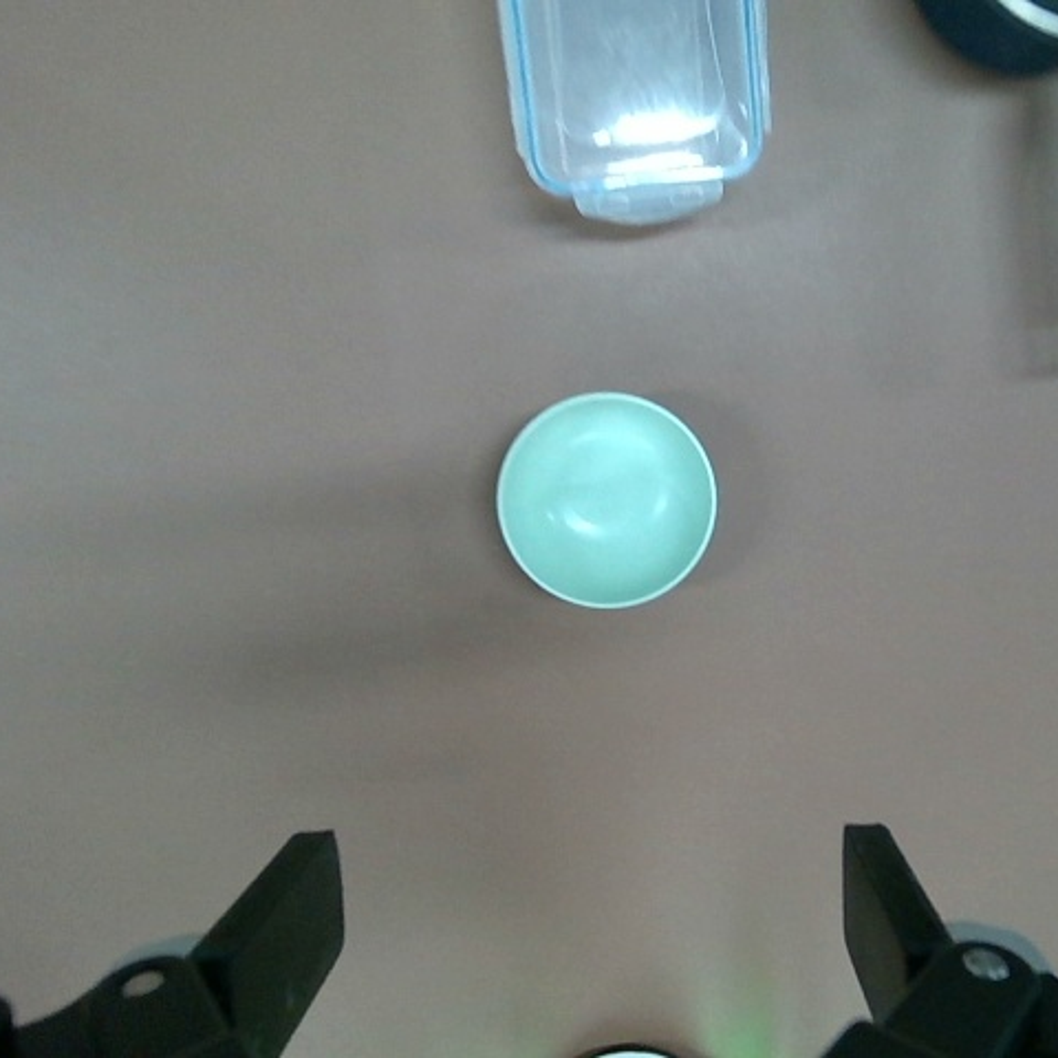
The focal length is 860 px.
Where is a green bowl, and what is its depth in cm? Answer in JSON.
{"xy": [607, 486], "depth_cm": 55.5}
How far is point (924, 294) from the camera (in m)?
0.545
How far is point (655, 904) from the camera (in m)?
0.630
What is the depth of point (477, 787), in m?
0.605
